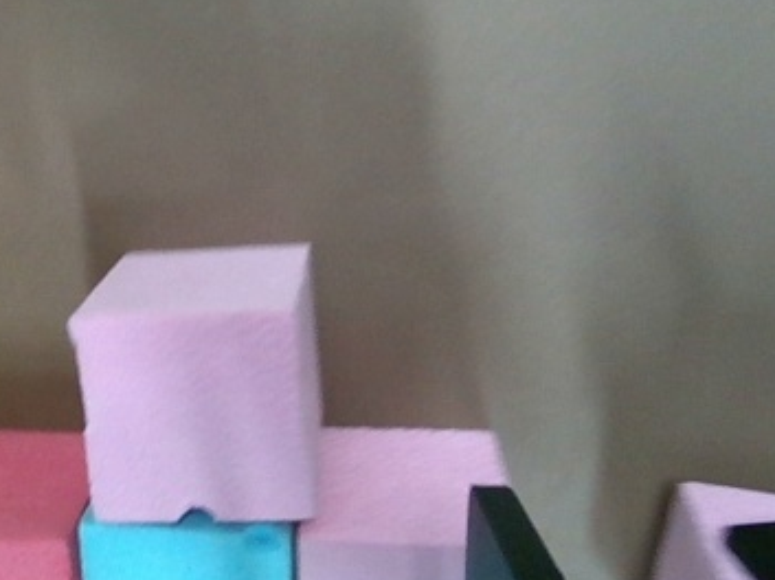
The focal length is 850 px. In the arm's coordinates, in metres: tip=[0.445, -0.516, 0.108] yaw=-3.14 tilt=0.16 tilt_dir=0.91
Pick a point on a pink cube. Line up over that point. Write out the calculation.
Pink cube: at (194, 341)
Where the gripper would land: (251, 411)
Offset right in the image ~ -0.014 m
Offset up in the image ~ 0.019 m
Image right, in the arm's axes = (cos(yaw), sin(yaw)) = (cos(-3.14), sin(-3.14)) = (-1.000, -0.002)
Image up, in the arm's axes = (-sin(yaw), cos(yaw)) = (0.002, -1.000)
Move = offset right * image right + offset up * image up = -0.014 * (-1.000, -0.002) + 0.019 * (0.002, -1.000) = (0.014, -0.019) m
Goal = tip + move = (0.445, -0.516) + (0.014, -0.019) = (0.459, -0.535) m
Distance to move = sqrt(0.014**2 + (-0.019)**2) = 0.024 m
Lined up before the move (within 0.02 m)? 0.024 >= 0.02, so no
